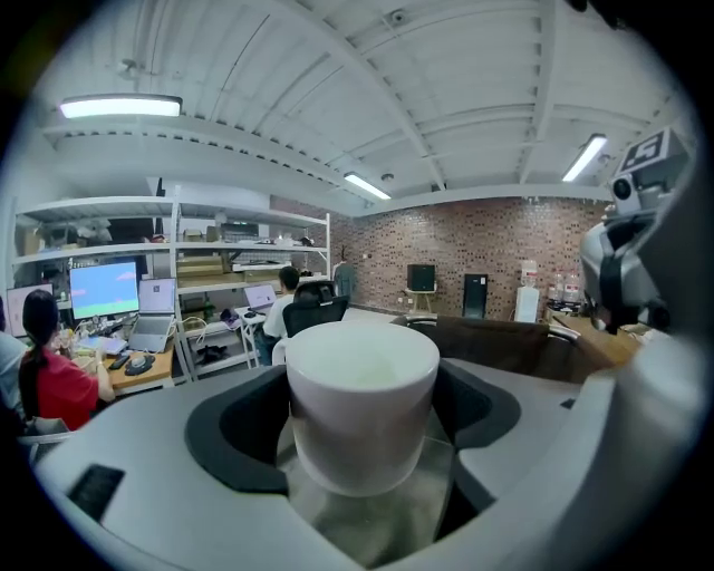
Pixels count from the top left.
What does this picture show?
A wide-angle view of a workspace with a white container between gripper fingers, people sitting at desks with computers, metal shelves and a patterned brick-like wall.
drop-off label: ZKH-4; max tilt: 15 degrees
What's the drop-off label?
ZKH-4
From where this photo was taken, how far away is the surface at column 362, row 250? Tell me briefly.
Around 13.8 feet.
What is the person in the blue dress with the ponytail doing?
Their top is red, not a blue dress; they're sitting at a desk.
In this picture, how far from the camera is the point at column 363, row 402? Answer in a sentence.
It's roughly 0.2 feet from the lens.
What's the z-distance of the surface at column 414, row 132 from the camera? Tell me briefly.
Maybe 4.7 feet.
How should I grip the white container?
Hold it gently around its sides, keeping it upright.
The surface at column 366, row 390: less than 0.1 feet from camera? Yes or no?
no
